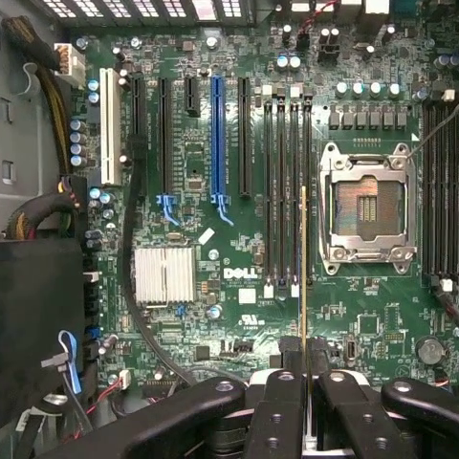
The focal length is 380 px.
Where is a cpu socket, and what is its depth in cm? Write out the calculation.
Position in the image: (366, 200)
Edge pixels: (366, 154), (367, 262)
Apparent size = √((367 - 366)² + (262 - 154)²) = 108 px
Real size ≈ 8.5 cm
Distance = focal length × real size / apparent size = 380 × 8.5 / 108 = 29.9 cm
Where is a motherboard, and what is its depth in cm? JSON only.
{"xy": [316, 99], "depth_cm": 29.6}
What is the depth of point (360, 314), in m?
0.303
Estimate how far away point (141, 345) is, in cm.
30.2
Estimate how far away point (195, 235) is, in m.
0.298
